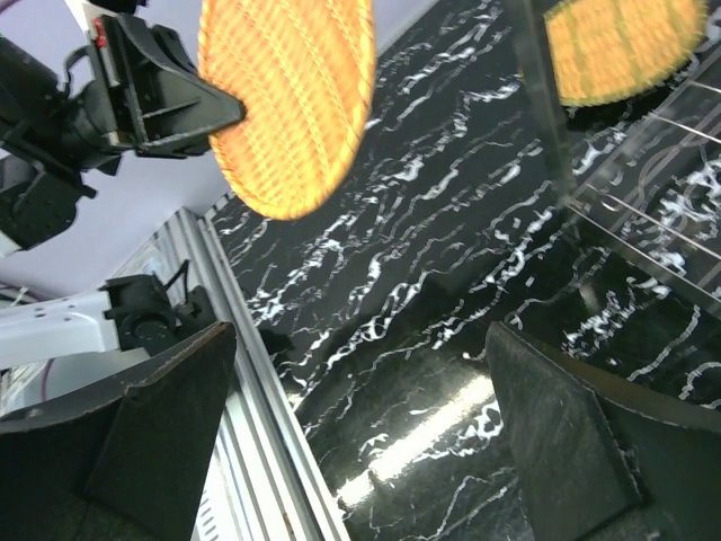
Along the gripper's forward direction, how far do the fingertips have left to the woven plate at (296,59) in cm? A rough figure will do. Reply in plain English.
The gripper's remaining advance to be level with the woven plate at (296,59) is 19 centimeters.

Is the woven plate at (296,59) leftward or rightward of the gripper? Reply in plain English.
With respect to the fingers, the woven plate at (296,59) is located on the left.

